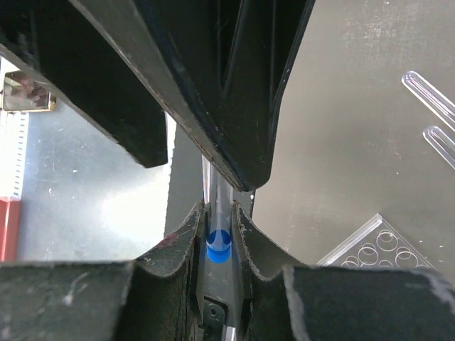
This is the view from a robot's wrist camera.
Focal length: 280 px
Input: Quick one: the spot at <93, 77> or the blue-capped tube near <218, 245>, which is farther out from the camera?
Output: the blue-capped tube near <218, 245>
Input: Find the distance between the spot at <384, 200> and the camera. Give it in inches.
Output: 9.7 inches
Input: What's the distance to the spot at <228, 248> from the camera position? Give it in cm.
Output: 13.1 centimetres
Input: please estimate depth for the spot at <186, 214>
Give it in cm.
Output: 34.2 centimetres
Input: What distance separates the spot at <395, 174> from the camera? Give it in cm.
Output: 24.3 centimetres
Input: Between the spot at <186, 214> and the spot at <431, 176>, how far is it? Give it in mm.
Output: 253 millimetres
